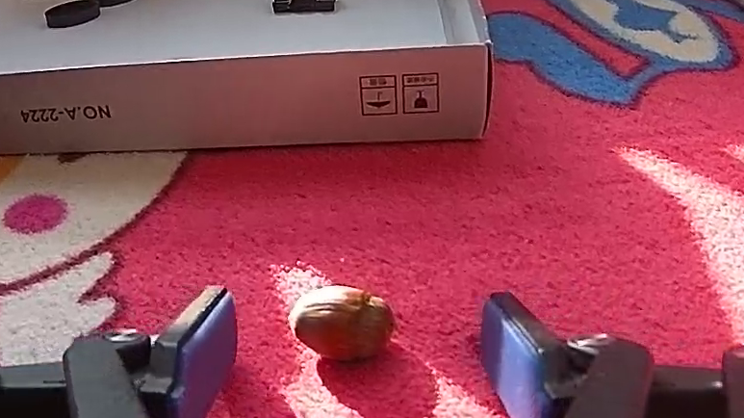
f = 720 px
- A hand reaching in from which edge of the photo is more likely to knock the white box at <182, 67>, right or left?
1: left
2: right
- 1
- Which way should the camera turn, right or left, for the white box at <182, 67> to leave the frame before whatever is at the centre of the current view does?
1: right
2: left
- 1
